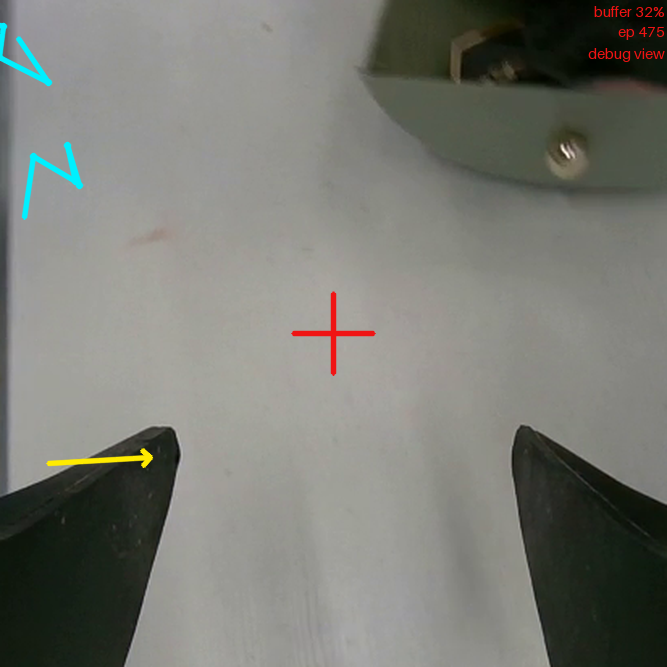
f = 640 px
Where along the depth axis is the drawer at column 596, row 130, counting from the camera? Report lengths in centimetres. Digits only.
30.8
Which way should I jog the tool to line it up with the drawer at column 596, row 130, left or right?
right
